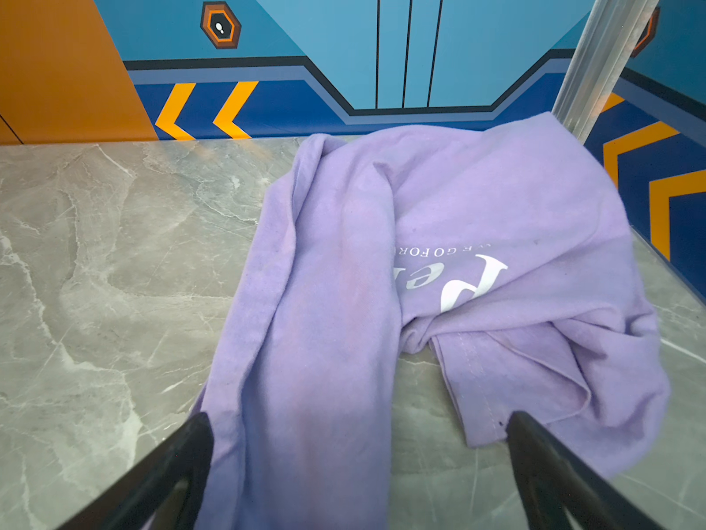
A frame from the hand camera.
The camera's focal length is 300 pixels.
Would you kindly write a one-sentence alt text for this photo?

A crumpled lavender fabric item with white lettering lies on a grey marbled surface in front of blue and orange patterned panels.

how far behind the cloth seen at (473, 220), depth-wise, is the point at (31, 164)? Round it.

14 centimeters

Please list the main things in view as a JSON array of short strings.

["purple fabric item with white lettering", "grey marbled surface", "blue panels with yellow-orange chevrons", "orange panel section", "clear or silvery upright post", "two dark gripper fingers"]

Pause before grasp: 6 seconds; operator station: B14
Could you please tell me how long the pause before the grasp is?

The pause before the grasp is 6 seconds.

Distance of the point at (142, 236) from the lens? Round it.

28 centimeters

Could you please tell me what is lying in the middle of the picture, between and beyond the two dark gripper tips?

A crumpled purple garment or cloth

